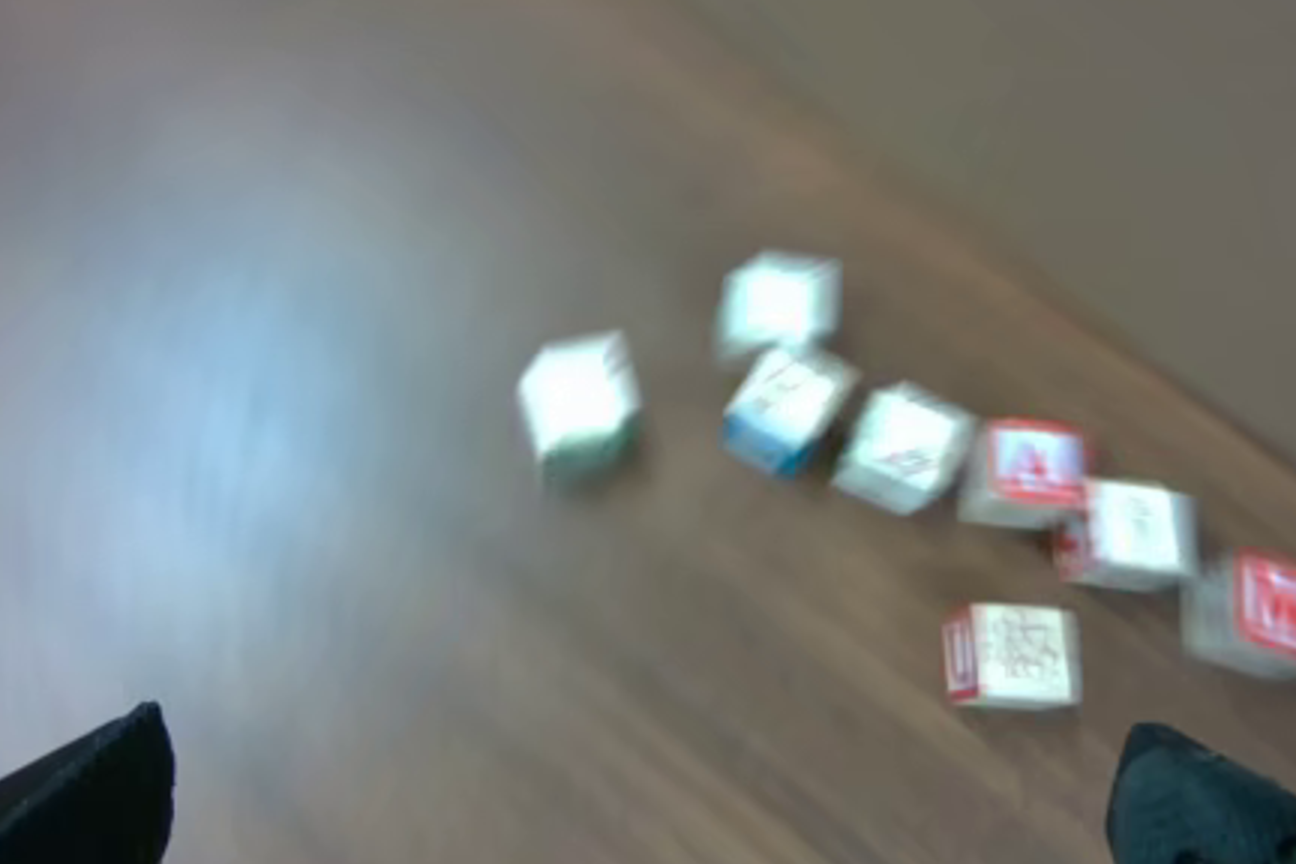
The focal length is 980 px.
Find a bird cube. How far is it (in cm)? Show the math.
Location: (1006, 640)
Edges: (946, 655), (1075, 655)
Span in the image = 1075 - 946 = 129 px
Real span ≈ 4.0 cm
Distance from the camera = focal length · real span / span in the image = 980 · 4.0 / 129 = 30.4 cm
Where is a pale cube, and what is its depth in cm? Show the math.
Location: (1027, 457)
Edges: (971, 468), (1084, 480)
Span in the image = √((1084 - 971)² + (480 - 468)²) = 114 px
Real span ≈ 3.7 cm
Distance from the camera = focal length · real span / span in the image = 980 · 3.7 / 114 = 31.8 cm
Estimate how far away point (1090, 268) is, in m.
0.400
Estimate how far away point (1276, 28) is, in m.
0.325
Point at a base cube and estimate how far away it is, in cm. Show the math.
Location: (907, 445)
Edges: (880, 504), (930, 398)
Span in the image = √((930 - 880)² + (504 - 398)²) = 117 px
Real span ≈ 4.1 cm
Distance from the camera = focal length · real span / span in the image = 980 · 4.1 / 117 = 34.3 cm
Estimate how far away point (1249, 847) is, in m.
0.073
